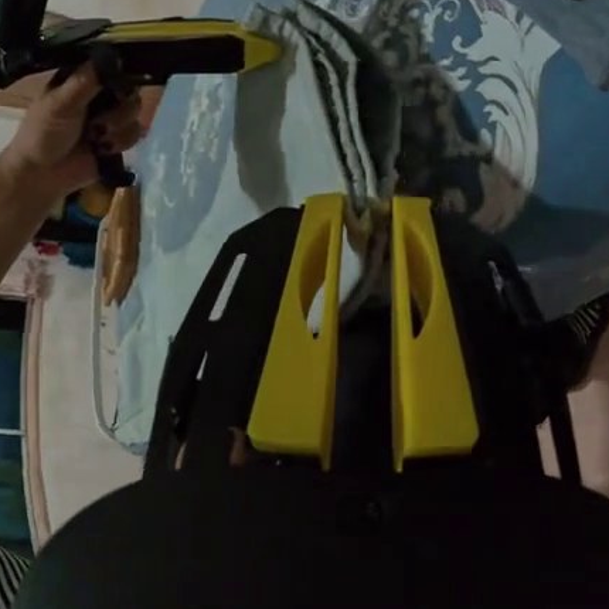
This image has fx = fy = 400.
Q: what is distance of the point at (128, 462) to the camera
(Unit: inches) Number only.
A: 136.5
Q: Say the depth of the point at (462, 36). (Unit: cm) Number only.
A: 24.3
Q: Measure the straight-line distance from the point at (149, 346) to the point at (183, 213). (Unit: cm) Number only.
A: 35.2
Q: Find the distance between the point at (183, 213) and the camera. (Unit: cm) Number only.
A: 87.1
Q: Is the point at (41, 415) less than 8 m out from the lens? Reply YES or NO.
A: YES
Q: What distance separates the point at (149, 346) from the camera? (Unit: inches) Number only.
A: 38.9
